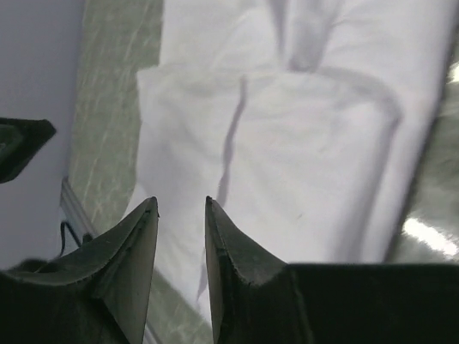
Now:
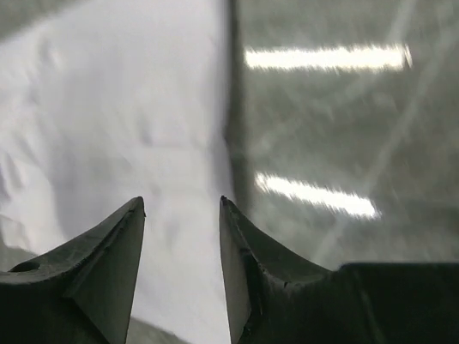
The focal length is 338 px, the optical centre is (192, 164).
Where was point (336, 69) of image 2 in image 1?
out of view
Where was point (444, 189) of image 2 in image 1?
out of view
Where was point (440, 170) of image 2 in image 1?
out of view
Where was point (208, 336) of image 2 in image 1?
hidden
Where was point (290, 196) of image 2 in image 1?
out of view
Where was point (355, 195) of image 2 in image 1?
out of view
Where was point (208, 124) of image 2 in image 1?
[402, 70]
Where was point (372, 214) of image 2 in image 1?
out of view
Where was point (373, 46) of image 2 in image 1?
out of view
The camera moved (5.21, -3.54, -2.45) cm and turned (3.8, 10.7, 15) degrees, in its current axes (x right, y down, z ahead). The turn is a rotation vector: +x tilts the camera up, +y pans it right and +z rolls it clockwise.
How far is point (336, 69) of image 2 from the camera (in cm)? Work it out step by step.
Match in image 1: out of view, so can't triangulate
Depth ≈ 16.6 cm
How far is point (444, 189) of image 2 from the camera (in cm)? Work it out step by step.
Match in image 1: out of view, so can't triangulate
Depth ≈ 14.5 cm
